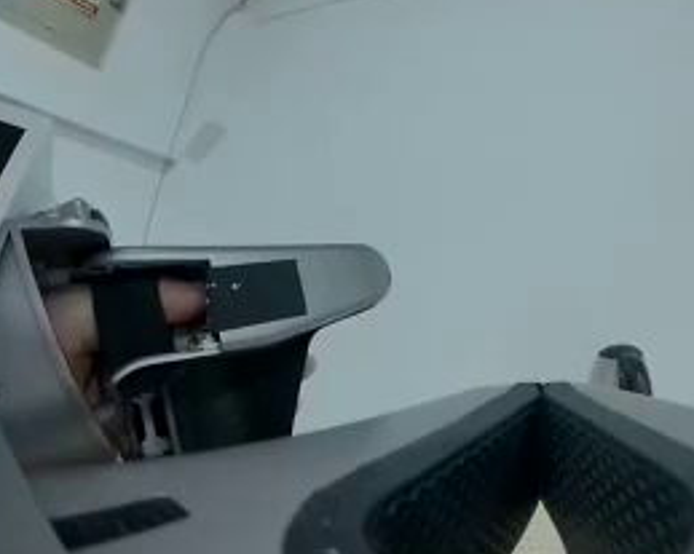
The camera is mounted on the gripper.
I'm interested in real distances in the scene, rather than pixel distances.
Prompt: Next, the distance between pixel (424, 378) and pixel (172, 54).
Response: It's about 157.0 cm.

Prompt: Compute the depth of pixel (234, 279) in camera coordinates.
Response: About 13.2 cm.

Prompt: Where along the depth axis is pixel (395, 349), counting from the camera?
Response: 120.5 cm or so.

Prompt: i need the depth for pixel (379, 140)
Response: 126.2 cm, roughly.

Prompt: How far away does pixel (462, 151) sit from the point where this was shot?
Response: Close to 109.2 cm.

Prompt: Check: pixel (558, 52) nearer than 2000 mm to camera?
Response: Yes.

